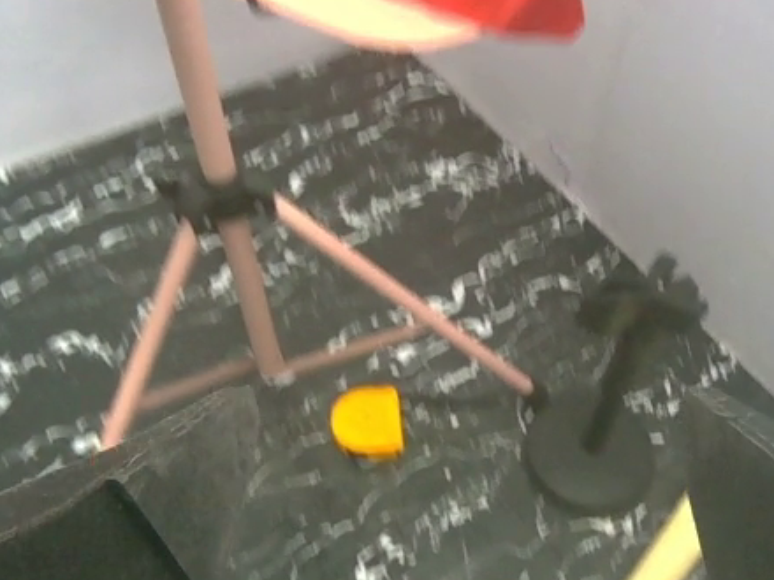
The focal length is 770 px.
If I tell the robot to shift its gripper rightward in the camera frame, will that help it reach the pink leg at (328, 243)?
A. yes B. no
B.
A lid slides in horizontally and hides the pink leg at (328, 243) only after hiding the tripod leg at (182, 32). From which side of the image does it enter: left or right?
A. left B. right
A.
Poking the tripod leg at (182, 32) so it moves away from the image's vertical centre line: left or right side?
A. right B. left
A.
